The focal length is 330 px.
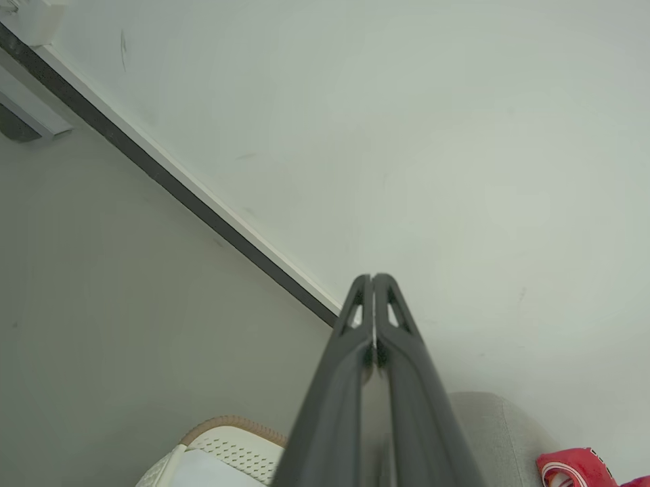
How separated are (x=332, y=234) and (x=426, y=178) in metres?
0.232

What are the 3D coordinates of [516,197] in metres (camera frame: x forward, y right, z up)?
(0.600, 0.371, 0.091)

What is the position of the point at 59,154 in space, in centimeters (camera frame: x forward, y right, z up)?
(61.5, -45.7, 15.4)

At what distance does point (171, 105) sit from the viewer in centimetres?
64.6

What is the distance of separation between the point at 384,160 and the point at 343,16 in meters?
0.236

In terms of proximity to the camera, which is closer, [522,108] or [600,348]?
[522,108]

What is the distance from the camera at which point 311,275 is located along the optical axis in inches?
31.37

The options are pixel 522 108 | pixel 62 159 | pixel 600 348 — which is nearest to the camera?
pixel 522 108

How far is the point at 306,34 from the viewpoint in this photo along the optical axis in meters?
0.541

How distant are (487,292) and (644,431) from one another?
81.3 cm

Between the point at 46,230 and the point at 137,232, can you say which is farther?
the point at 137,232

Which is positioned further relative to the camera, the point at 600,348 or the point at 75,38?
the point at 600,348

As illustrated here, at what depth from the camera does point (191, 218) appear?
75.4 centimetres

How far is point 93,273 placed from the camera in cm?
54.6

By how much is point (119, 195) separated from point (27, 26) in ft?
0.979

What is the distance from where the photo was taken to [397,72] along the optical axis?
54.0 cm

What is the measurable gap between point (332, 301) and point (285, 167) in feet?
1.131

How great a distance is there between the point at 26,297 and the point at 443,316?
771 mm

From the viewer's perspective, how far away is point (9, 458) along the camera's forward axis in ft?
1.192

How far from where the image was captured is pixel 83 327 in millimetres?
492

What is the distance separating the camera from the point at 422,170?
0.613m

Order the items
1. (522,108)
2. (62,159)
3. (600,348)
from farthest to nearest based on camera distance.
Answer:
(600,348)
(62,159)
(522,108)

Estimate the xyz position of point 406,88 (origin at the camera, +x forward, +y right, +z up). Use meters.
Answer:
(0.549, 0.137, 0.260)
